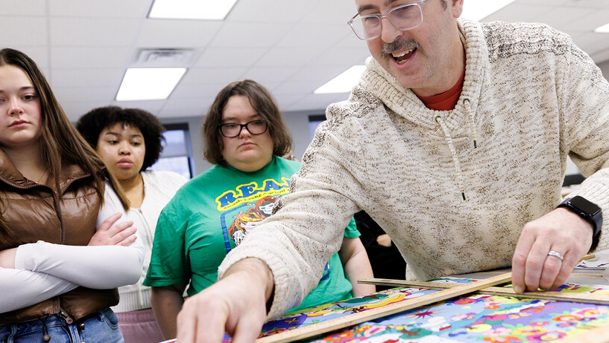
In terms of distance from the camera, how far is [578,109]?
1.16m

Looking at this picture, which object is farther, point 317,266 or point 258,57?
point 258,57

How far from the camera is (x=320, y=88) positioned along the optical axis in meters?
7.34

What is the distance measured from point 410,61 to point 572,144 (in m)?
0.43

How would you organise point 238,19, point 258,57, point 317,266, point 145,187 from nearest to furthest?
point 317,266 → point 145,187 → point 238,19 → point 258,57

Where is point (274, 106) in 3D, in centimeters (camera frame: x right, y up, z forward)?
(-12, 25, 195)

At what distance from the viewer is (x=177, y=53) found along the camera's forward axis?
5.03 m

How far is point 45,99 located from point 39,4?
8.28ft

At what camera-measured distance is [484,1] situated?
4648mm

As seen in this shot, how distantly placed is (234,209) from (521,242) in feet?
3.44

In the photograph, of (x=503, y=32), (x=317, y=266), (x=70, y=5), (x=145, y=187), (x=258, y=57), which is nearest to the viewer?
(x=317, y=266)

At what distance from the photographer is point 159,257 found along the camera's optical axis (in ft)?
5.77

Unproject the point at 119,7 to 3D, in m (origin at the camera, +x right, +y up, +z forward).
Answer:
(-1.39, 1.23, 3.78)

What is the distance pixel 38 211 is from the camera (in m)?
1.35

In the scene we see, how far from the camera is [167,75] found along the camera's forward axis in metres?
5.72

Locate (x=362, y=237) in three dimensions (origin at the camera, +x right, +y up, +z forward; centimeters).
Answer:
(30, -34, 262)

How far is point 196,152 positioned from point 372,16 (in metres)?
7.11

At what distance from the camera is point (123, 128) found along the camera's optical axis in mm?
2491

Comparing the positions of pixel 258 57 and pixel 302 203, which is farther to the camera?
pixel 258 57

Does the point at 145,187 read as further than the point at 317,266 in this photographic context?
Yes

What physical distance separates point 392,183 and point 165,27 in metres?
3.61

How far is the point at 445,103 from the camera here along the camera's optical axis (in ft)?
4.14

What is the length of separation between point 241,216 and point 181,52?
372 cm
